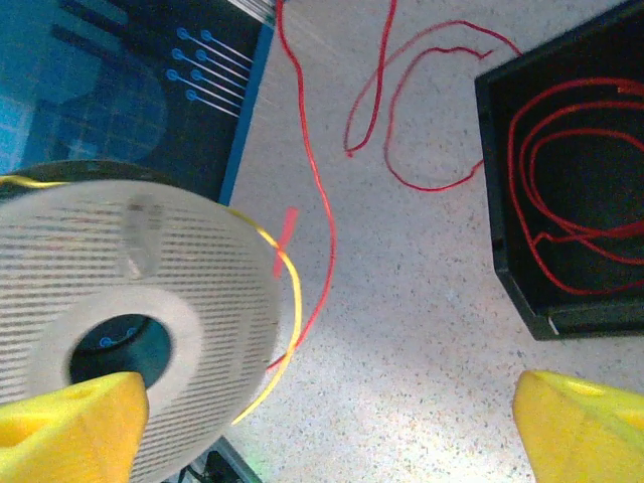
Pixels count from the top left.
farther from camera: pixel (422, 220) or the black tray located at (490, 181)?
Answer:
pixel (422, 220)
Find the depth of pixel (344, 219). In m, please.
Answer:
0.464
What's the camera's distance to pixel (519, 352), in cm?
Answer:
29.3
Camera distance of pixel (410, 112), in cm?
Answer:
42.1
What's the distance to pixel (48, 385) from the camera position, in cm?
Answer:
19.1
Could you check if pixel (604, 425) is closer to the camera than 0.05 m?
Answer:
No.
